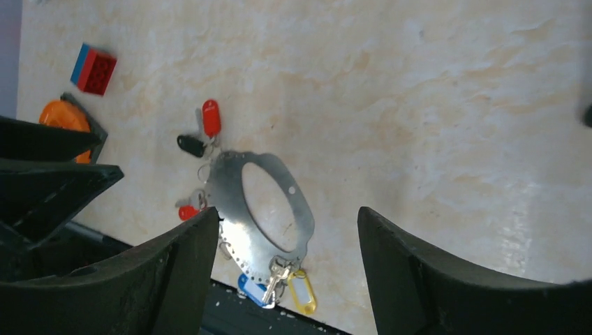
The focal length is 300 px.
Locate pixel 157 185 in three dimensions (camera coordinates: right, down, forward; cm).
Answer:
(-19.6, 2.3, 42.5)

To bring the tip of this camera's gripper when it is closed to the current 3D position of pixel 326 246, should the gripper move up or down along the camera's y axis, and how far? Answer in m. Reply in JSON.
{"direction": "down", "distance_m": 0.061}

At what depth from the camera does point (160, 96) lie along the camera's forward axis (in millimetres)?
418

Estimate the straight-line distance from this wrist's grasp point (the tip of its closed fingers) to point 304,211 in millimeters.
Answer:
183

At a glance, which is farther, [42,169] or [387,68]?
[387,68]

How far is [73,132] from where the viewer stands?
11.28 inches

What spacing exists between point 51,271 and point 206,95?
35.2cm

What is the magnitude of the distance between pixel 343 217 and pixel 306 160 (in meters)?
0.072

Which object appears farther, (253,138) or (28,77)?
(28,77)

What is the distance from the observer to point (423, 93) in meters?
0.276

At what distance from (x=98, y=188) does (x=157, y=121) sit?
0.650 feet

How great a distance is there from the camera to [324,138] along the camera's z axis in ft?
1.041

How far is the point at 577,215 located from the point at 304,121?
246mm

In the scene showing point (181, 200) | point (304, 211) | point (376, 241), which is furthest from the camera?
point (181, 200)

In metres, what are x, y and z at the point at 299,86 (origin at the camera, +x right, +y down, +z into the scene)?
(0.003, -0.090, 0.329)

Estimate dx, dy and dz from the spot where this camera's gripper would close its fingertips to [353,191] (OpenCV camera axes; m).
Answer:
(0.062, 0.002, 0.157)

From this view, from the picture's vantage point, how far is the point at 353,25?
0.302 meters

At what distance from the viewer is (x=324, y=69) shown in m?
0.316

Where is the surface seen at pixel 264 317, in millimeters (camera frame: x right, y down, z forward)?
(-37, 174, 353)

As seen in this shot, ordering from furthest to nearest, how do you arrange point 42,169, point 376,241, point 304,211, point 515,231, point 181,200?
point 181,200 > point 304,211 > point 515,231 > point 42,169 > point 376,241

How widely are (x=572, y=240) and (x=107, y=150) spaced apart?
570 mm

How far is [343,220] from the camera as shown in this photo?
0.311m

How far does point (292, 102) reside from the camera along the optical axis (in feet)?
1.090

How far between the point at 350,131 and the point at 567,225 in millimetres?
192

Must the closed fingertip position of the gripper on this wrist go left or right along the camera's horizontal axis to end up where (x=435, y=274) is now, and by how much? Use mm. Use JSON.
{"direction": "right", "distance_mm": 37}

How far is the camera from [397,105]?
0.286 meters

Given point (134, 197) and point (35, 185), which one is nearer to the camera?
point (35, 185)
